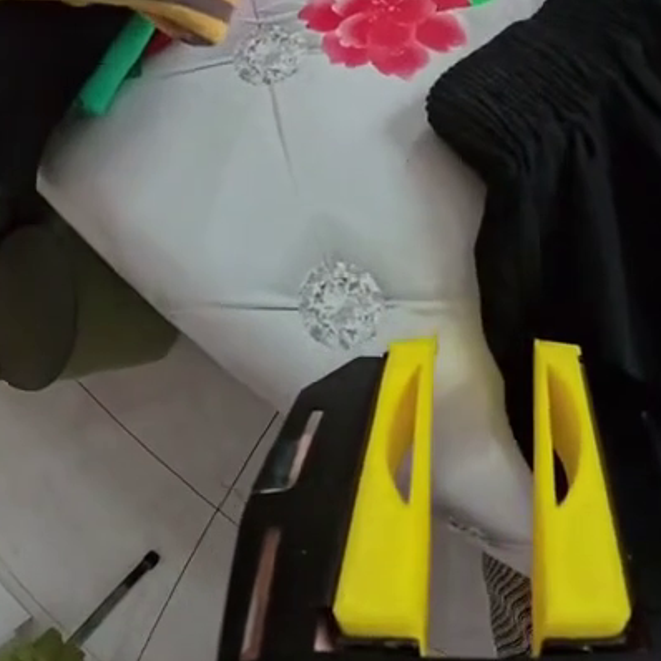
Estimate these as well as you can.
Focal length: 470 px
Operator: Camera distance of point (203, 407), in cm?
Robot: around 130.3 cm
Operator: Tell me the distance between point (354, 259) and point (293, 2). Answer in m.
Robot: around 0.149 m
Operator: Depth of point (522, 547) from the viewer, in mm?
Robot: around 201 mm
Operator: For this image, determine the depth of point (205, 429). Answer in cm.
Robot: around 129.7 cm
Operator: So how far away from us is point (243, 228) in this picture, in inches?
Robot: around 8.8 in
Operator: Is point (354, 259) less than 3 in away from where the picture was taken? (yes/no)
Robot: no
